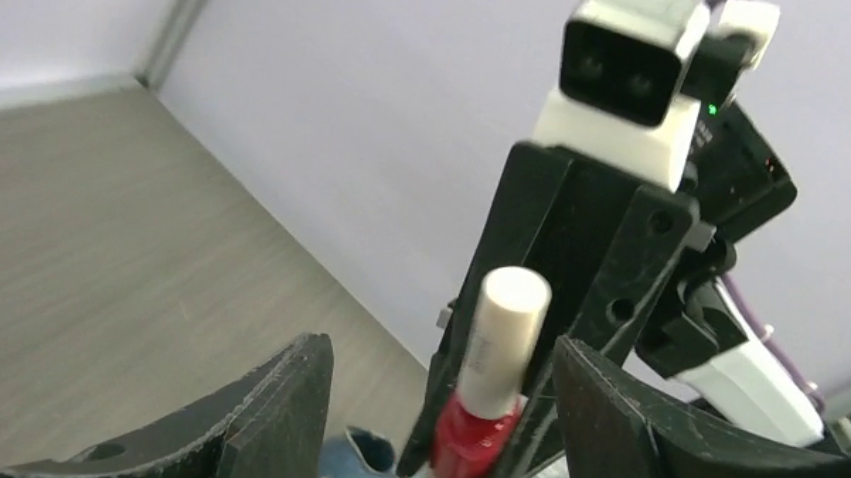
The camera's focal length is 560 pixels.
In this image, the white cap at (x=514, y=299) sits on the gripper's right.
